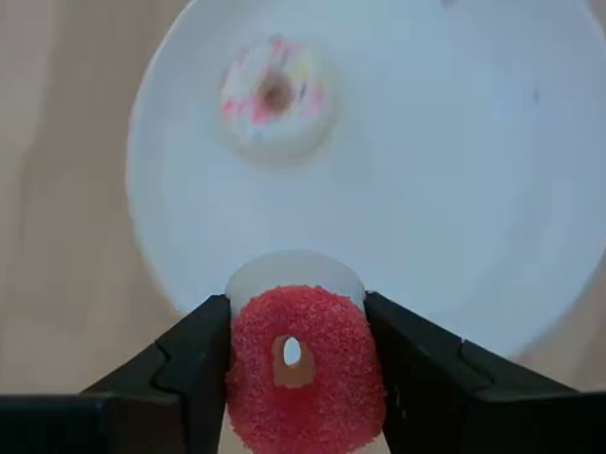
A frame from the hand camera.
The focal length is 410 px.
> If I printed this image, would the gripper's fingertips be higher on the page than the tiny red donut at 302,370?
yes
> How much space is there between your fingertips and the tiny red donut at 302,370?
about 2.8 cm
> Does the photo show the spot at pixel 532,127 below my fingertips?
no
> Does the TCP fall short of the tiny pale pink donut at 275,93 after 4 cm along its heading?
yes
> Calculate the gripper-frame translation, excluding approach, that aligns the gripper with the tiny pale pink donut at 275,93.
left: 0.0 cm and up: 5.1 cm
